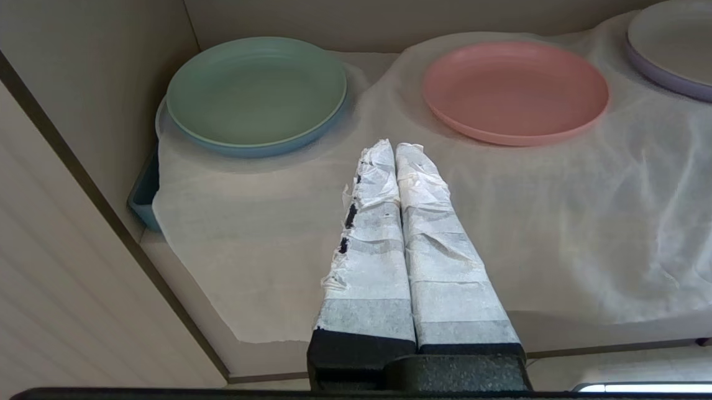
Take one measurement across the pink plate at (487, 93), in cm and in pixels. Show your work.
Actual size ≈ 19.4 cm
Opposite edges: (423, 93), (607, 93)
Size in the image = 607 - 423 = 184 px
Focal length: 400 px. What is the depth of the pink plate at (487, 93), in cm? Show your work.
Depth = focal length * actual size / size in the image = 400 * 19.4 / 184 = 42.2 cm
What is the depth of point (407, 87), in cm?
48.5
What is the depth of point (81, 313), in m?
0.484
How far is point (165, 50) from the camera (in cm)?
52.3
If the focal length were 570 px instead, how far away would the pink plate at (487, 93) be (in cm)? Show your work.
Depth = focal length * actual size / size in the image = 570 * 19.4 / 184 = 60.1 cm
